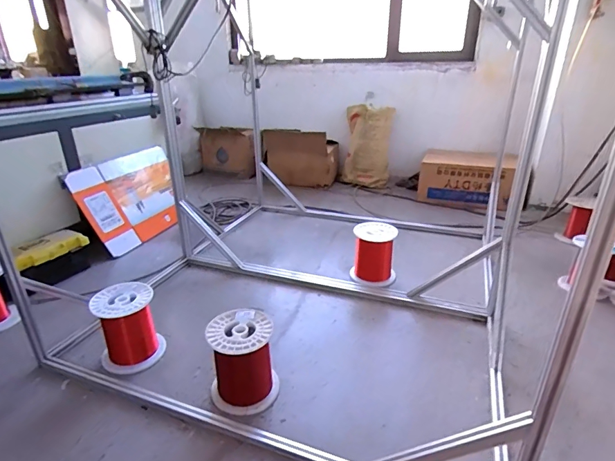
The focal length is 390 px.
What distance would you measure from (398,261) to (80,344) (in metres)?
1.396

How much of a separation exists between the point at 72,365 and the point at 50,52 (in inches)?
63.24

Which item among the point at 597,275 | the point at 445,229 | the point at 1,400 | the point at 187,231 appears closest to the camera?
the point at 597,275

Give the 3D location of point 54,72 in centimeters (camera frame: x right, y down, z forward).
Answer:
(-133.0, -83.3, 205.2)

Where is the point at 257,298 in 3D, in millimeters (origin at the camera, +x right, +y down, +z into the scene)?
(-211, 291, 1651)

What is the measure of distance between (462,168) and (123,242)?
2088 mm

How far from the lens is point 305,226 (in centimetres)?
227.2

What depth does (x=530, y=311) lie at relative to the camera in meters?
1.598

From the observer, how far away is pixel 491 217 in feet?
6.602

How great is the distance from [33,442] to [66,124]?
59.09 inches

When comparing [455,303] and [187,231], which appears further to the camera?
[187,231]

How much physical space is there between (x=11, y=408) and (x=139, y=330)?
0.418 meters

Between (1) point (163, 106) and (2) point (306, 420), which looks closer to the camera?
(2) point (306, 420)

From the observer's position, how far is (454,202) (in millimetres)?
2693

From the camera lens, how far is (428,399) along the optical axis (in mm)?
1207

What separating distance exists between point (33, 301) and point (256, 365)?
3.281ft

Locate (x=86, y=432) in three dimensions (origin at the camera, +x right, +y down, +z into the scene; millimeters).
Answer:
(-620, 569, 1076)

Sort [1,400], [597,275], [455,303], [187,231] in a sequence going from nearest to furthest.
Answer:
[597,275] → [1,400] → [455,303] → [187,231]

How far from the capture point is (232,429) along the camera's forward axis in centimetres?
108.4

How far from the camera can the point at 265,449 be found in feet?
3.402

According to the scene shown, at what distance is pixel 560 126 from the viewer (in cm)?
221.9

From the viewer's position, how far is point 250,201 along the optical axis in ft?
8.684

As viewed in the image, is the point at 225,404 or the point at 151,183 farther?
the point at 151,183
